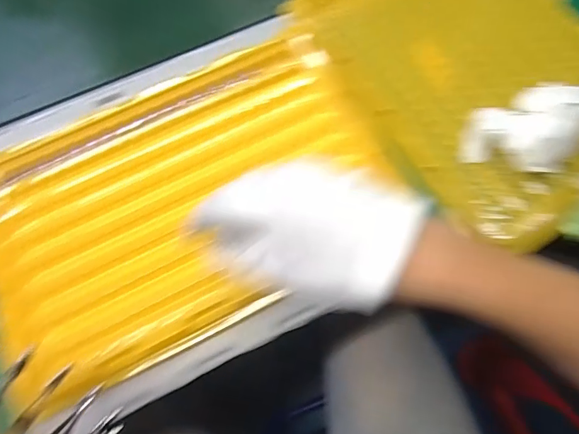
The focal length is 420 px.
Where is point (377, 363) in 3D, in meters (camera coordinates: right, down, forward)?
(0.118, 0.192, 0.538)

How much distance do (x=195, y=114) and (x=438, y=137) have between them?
0.249 metres

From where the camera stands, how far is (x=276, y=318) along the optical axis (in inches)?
14.59

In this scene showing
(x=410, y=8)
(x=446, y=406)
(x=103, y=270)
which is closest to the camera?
(x=103, y=270)

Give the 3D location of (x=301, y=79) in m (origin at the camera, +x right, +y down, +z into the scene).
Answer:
(0.015, -0.145, 0.434)

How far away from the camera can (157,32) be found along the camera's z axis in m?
0.961

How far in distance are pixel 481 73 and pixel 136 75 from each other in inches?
15.29

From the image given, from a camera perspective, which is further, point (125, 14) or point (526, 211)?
point (125, 14)

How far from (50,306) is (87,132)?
0.173m

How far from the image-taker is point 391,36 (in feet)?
1.442

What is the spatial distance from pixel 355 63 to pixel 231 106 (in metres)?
0.138

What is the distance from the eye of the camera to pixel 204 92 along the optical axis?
448 mm

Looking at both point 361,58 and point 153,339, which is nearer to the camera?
point 153,339

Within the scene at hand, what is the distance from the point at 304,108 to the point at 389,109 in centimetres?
8.7

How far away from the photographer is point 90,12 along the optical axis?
0.833 m

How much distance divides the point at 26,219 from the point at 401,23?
425 millimetres

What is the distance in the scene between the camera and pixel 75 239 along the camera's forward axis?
16.06 inches

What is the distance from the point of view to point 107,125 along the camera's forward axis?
1.475ft

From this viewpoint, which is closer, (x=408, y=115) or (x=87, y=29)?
(x=408, y=115)

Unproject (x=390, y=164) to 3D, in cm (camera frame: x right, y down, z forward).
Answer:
(9.9, -5.1, 39.1)

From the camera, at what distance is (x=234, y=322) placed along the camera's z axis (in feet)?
1.208

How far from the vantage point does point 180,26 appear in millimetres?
992

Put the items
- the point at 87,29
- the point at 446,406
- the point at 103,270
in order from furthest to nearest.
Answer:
1. the point at 87,29
2. the point at 446,406
3. the point at 103,270
